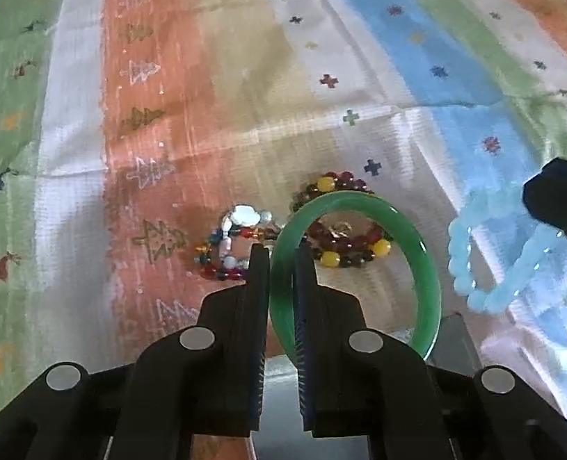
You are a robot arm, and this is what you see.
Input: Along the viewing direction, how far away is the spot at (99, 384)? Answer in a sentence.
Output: The camera sees the spot at (99, 384) at a depth of 7.3 cm.
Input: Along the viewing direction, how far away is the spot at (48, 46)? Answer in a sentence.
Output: The camera sees the spot at (48, 46) at a depth of 41.3 cm.
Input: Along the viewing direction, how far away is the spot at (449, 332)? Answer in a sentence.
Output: The camera sees the spot at (449, 332) at a depth of 25.3 cm.
